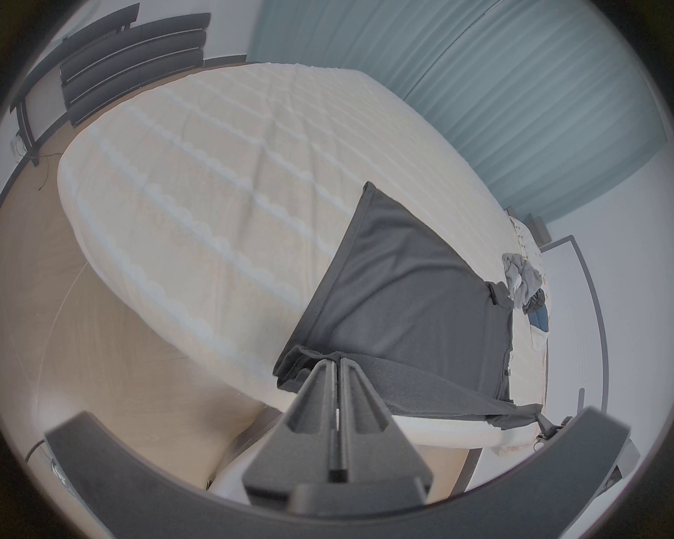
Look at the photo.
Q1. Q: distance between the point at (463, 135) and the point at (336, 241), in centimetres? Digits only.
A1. 165.7

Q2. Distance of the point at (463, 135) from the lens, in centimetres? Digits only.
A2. 104.6

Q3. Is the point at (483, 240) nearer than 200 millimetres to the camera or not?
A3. Nope

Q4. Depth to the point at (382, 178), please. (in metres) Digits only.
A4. 0.328

